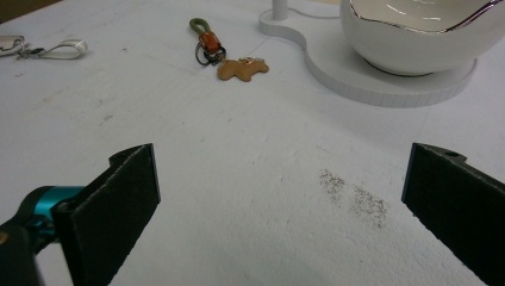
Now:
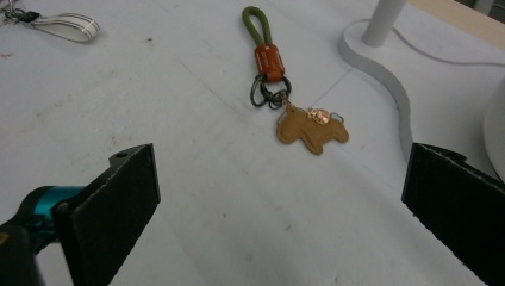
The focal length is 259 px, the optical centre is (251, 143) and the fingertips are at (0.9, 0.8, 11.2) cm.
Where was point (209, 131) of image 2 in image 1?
[170, 84]
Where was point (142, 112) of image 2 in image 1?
[121, 84]
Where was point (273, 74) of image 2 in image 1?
[212, 46]
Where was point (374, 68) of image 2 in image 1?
[283, 31]
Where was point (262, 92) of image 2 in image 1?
[205, 56]
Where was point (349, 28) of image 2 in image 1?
[263, 15]
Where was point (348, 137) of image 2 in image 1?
[268, 68]
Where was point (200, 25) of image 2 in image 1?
[161, 35]
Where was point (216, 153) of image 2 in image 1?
[176, 93]
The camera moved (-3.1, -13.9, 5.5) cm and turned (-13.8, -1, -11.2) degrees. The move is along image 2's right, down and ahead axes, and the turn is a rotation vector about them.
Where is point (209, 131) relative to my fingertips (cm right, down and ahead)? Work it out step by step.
Same point in image 1: (170, 84)
Lens distortion: small
Without the rotation = (170, 84) rotated by (13.8, 1, 11.2) degrees = (188, -2)
Parallax in y = -2 - 131 = -133 px
Pixels from centre = -2 - 143 = -145 px
Depth = (focal length · move down - pixels from centre · move ahead) / parallax = (259 · (-13.9) - (-145) · 5.5) / (-133) = (-3600.1 - (-797.5)) / (-133) = -2802.6 / (-133) = 21.1 cm
Right of the camera = (x - centre x) · depth / focal length = (209 - 251) · 21.1 / 259 = -3.4 cm
Down from the camera = (y - centre y) · depth / focal length = (131 - 143) · 21.1 / 259 = -1.0 cm
Offset = (right, down, depth) - fingertips = (-3.4, -1.0, 21.1) - (0.9, 0.8, 11.2) = (-4.3, -1.8, 9.9) cm
Between the fingers? no
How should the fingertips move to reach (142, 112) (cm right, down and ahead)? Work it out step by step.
Same point in image 1: (121, 84)
Lens distortion: small
Without the rotation = (121, 84) rotated by (13.8, 1, 11.2) degrees = (135, -13)
Parallax in y = -13 - 112 = -125 px
Pixels from centre = -13 - 143 = -156 px
Depth = (focal length · move down - pixels from centre · move ahead) / parallax = (259 · (-13.9) - (-156) · 5.5) / (-125) = (-3600.1 - (-858)) / (-125) = -2742.1 / (-125) = 21.9 cm
Right of the camera = (x - centre x) · depth / focal length = (142 - 251) · 21.9 / 259 = -9.2 cm
Down from the camera = (y - centre y) · depth / focal length = (112 - 143) · 21.9 / 259 = -2.6 cm
Offset = (right, down, depth) - fingertips = (-9.2, -2.6, 21.9) - (0.9, 0.8, 11.2) = (-10.1, -3.4, 10.7) cm
Between the fingers? no
